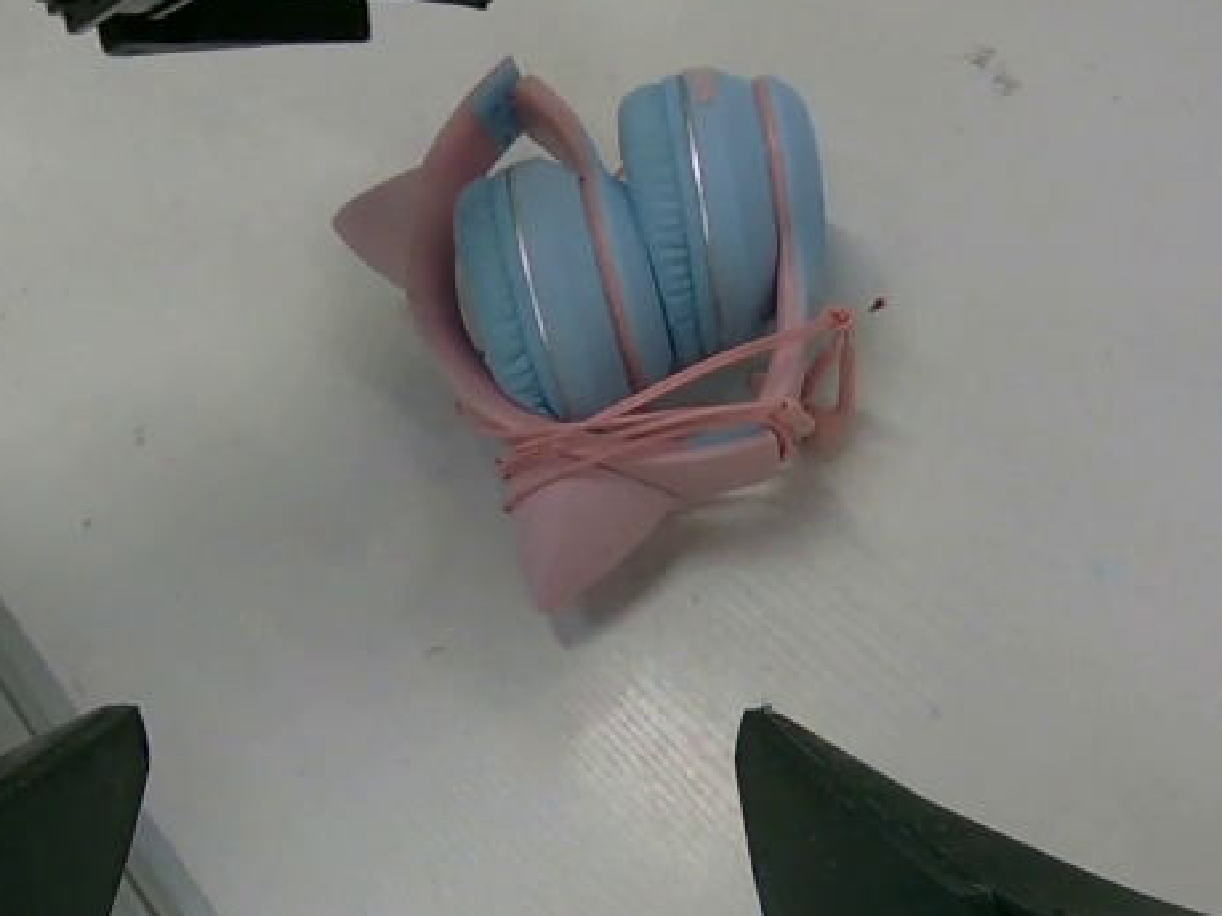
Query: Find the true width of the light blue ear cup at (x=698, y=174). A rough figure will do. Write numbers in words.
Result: four centimetres
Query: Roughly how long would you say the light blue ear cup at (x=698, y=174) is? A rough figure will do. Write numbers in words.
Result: eight centimetres
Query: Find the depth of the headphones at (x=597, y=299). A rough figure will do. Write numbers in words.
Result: twenty-nine centimetres
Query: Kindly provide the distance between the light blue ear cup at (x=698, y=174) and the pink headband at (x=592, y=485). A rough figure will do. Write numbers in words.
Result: nine centimetres
